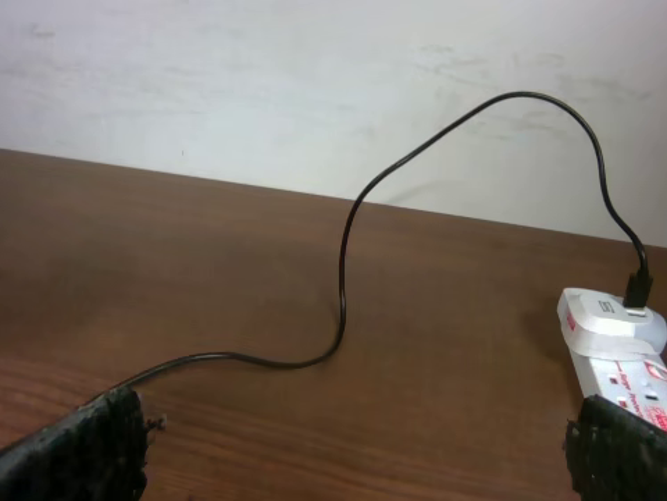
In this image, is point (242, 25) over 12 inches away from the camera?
Yes.
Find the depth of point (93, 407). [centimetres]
8.4 centimetres.
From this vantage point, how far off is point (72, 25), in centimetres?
60.2 centimetres.
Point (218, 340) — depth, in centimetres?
37.0 centimetres.
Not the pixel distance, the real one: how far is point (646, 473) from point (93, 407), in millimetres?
95 millimetres.
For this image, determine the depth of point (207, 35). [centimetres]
57.1 centimetres.
